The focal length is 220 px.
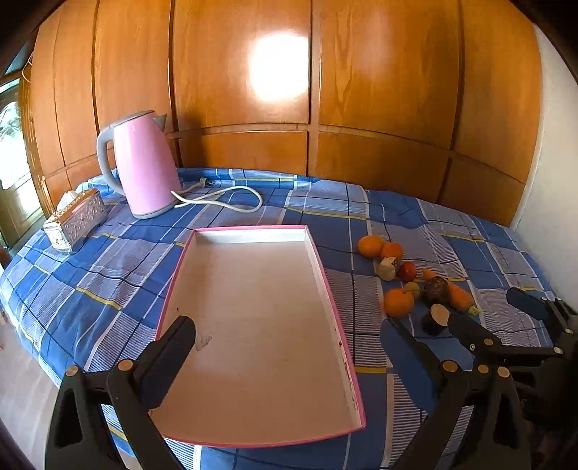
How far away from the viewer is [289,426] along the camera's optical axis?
6.01 inches

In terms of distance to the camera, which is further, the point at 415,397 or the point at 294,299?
the point at 294,299

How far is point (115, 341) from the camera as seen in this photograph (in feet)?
0.658

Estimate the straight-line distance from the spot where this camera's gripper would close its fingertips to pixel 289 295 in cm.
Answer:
15.0

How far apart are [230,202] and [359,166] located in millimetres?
333

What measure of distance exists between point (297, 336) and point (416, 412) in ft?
0.524

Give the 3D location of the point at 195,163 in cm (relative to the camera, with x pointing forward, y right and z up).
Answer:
(56.5, -26.3, 25.4)

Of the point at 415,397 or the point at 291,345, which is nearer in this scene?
the point at 415,397

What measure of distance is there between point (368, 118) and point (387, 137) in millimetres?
67

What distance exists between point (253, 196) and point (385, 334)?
0.442 metres

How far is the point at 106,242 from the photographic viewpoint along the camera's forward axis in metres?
0.371

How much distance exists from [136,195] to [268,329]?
0.415 m

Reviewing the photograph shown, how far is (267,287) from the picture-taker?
0.287 meters

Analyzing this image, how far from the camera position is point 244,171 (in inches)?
21.87

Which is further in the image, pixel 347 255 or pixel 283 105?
pixel 283 105

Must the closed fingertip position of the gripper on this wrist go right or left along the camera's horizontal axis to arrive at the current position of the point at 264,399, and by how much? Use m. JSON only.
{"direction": "left", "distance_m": 0.020}

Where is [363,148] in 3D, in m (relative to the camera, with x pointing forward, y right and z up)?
(0.489, 0.190, 0.258)

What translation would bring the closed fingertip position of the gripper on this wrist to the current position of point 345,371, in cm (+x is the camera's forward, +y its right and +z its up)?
(5.4, 5.6, -7.9)

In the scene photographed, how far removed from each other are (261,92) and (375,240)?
1.408 ft

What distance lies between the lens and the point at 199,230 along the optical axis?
1.112 ft

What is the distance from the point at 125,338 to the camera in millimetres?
208

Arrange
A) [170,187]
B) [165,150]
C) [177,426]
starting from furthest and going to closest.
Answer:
1. [170,187]
2. [165,150]
3. [177,426]

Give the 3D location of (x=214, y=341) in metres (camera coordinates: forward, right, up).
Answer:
(0.220, -0.080, -0.098)

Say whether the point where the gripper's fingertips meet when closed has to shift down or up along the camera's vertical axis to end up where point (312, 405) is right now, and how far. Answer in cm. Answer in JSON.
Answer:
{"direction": "down", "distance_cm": 10.8}

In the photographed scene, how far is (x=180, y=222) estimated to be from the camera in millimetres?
413

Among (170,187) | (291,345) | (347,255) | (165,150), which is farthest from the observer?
(170,187)

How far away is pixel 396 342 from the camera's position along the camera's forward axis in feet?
0.279
